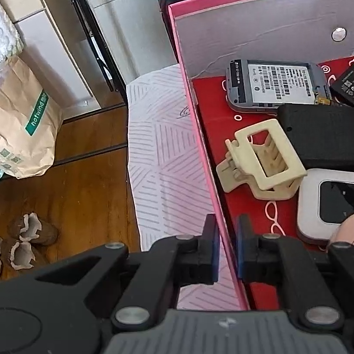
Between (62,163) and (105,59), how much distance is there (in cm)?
45.0

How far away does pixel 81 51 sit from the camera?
1.196m

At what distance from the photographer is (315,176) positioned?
22.2 centimetres

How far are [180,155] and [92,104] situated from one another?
113.9 centimetres

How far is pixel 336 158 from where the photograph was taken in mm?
220

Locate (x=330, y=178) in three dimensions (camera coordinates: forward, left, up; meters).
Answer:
(0.219, -0.111, -0.002)

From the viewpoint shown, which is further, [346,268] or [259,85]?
[259,85]

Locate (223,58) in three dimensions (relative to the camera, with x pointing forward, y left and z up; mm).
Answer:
(297, -43, 114)

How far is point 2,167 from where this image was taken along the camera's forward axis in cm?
97.9

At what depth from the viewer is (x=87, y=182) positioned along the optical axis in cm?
118.9

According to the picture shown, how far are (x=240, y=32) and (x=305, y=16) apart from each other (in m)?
0.069

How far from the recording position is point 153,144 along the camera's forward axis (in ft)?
1.018

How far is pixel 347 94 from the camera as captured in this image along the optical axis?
26.3 centimetres

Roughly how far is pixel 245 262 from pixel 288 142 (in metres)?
0.135

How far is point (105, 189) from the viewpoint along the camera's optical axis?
3.769 ft

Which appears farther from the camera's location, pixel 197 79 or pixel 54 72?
pixel 54 72

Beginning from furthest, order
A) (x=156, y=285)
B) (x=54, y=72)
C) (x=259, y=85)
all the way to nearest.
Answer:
(x=54, y=72) > (x=259, y=85) > (x=156, y=285)
